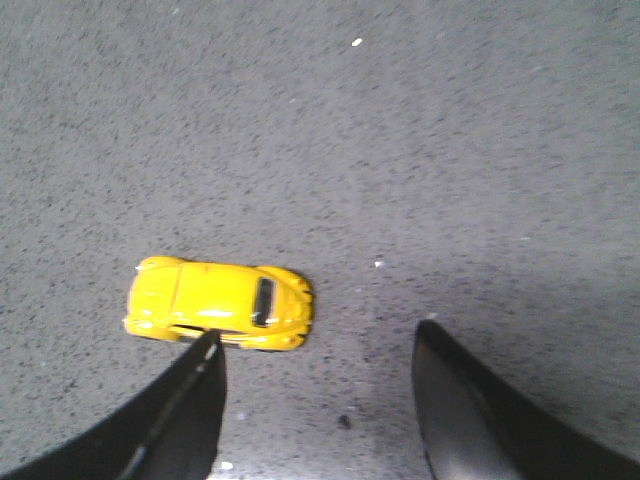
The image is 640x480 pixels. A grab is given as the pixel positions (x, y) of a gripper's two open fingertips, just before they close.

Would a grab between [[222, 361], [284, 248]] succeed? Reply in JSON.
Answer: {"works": true}

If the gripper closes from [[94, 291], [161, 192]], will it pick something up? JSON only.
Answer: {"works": false, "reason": "misses"}

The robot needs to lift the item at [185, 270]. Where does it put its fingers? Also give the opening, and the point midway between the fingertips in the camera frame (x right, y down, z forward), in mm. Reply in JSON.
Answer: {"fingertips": [[213, 361], [232, 257]], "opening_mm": 61, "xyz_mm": [-54, 46, 285]}

